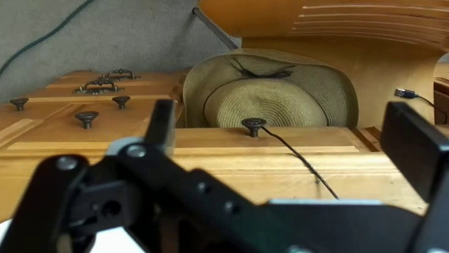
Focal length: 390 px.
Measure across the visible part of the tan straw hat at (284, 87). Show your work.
True span ≈ 32.2 cm
Endpoints: (183, 88), (353, 87)
Span in pixels = √((353 - 183)² + (88 - 87)²) = 170 px
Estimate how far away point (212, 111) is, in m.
0.681
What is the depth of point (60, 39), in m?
1.149
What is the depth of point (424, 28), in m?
0.478
